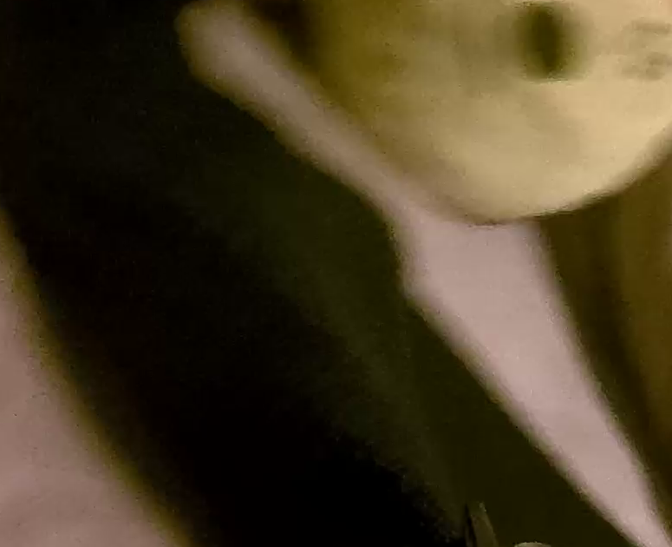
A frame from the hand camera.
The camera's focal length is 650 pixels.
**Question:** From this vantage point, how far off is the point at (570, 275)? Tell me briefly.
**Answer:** Approximately 43.4 centimeters.

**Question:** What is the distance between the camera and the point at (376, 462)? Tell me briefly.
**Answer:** Approximately 14.7 centimeters.

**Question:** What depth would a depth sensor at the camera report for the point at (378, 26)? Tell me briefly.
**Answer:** Close to 29.6 centimeters.

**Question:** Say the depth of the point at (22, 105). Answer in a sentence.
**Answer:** It's 17.2 centimeters away.

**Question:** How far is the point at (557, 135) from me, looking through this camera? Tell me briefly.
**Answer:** Depth: 32.2 centimeters.

